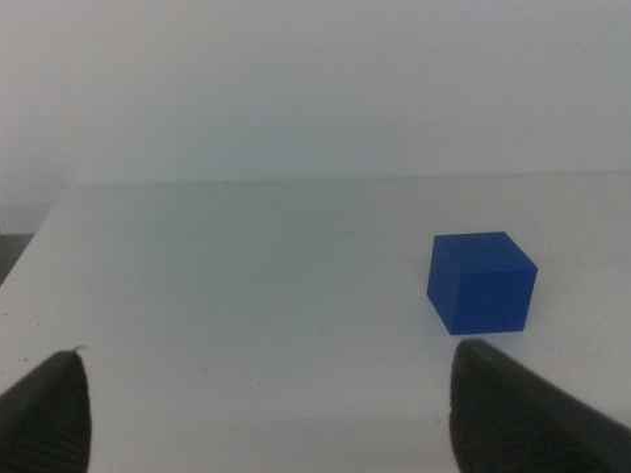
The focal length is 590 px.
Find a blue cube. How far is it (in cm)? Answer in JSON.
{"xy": [481, 277], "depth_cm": 38.0}
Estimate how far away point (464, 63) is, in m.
0.572
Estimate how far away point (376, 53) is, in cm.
56.6
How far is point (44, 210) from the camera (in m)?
0.646
